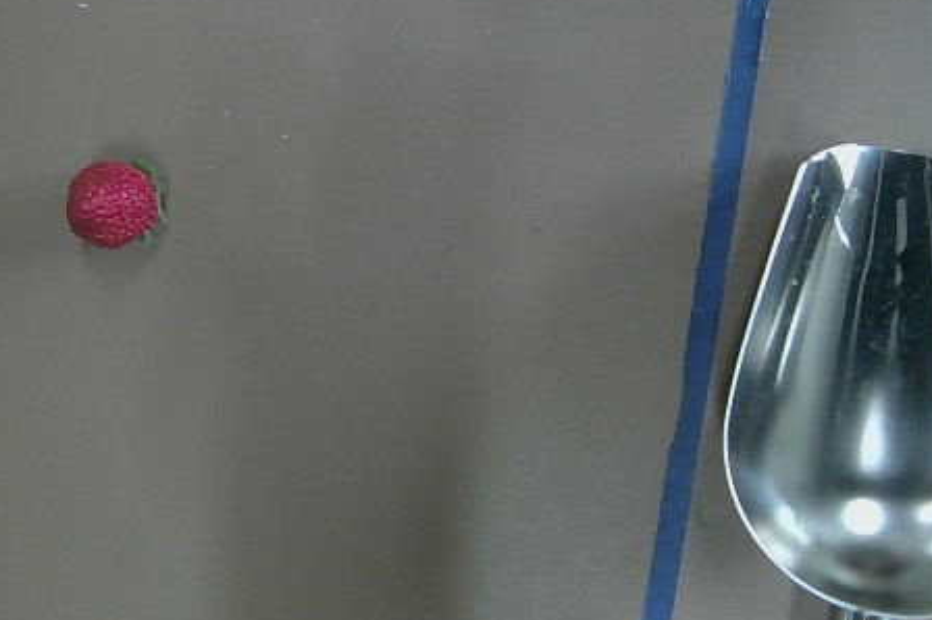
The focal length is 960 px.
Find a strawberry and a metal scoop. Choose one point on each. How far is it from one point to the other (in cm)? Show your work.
Strawberry: at (117, 209), depth ≈ 33.3 cm
Metal scoop: at (889, 417), depth ≈ 30.4 cm
Gap in the image plane ≈ 26.2 cm
Depth gap = 33.3 - 30.4 = 2.9 cm
Distance = sqrt(gap in the image plane^2 + depth gap^2) = sqrt(26.2^2 + 2.9^2) = 26.4 cm
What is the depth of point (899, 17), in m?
0.33
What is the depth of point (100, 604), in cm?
36.0
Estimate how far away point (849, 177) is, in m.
0.32
